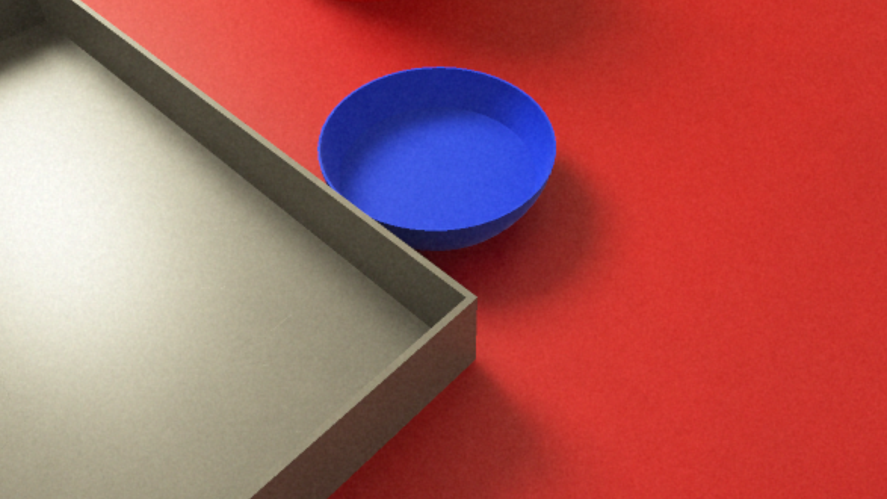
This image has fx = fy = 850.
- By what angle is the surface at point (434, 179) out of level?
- around 0 degrees
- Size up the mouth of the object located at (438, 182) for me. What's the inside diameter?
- around 4.0 inches
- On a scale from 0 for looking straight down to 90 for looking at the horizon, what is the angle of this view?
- around 40 degrees
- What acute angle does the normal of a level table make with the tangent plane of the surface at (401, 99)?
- around 24 degrees
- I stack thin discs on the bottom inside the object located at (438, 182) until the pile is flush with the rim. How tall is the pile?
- around 0.7 inches
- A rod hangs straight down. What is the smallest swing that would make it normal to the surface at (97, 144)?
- around 0 degrees
